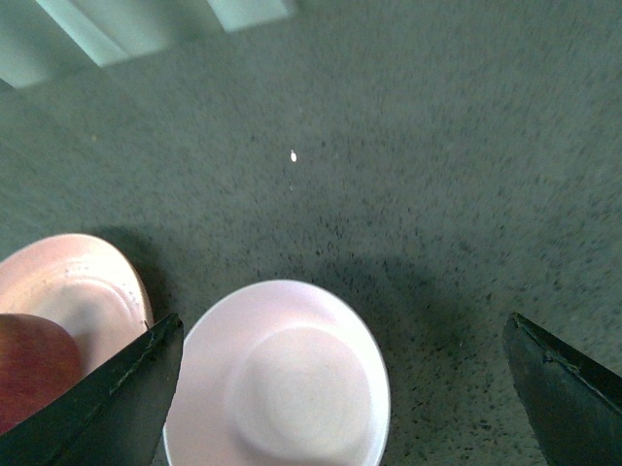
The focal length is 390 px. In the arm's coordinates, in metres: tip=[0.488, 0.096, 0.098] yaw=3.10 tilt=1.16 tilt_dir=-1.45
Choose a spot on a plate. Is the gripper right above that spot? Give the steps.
Plate: at (284, 382)
Going straight down, the gripper lands at: (408, 415)
Offset right in the picture: about -0.069 m
Offset up in the picture: about 0.021 m
Picture right, in the arm's axes = (cos(yaw), sin(yaw)) = (cos(3.10), sin(3.10)) = (-0.999, 0.042)
Picture up, in the arm's axes = (-sin(yaw), cos(yaw)) = (-0.042, -0.999)
Move = offset right * picture right + offset up * picture up = -0.069 * (-0.999, 0.042) + 0.021 * (-0.042, -0.999) = (0.068, -0.024) m
Target = tip + move = (0.488, 0.096) + (0.068, -0.024) = (0.556, 0.072) m
Distance to move = sqrt(0.068^2 + (-0.024)^2) = 0.072 m
Lined up (within 0.02 m)? 0.072 >= 0.02, so no
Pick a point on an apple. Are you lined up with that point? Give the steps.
Apple: at (40, 356)
Going straight down, the gripper lands at: (408, 415)
Offset right in the picture: about -0.221 m
Offset up in the picture: about 0.037 m
Picture right, in the arm's axes = (cos(yaw), sin(yaw)) = (cos(3.10), sin(3.10)) = (-0.999, 0.042)
Picture up, in the arm's axes = (-sin(yaw), cos(yaw)) = (-0.042, -0.999)
Move = offset right * picture right + offset up * picture up = -0.221 * (-0.999, 0.042) + 0.037 * (-0.042, -0.999) = (0.219, -0.046) m
Target = tip + move = (0.488, 0.096) + (0.219, -0.046) = (0.707, 0.050) m
Distance to move = sqrt(0.219^2 + (-0.046)^2) = 0.224 m
Lined up (within 0.02 m)? 0.224 >= 0.02, so no
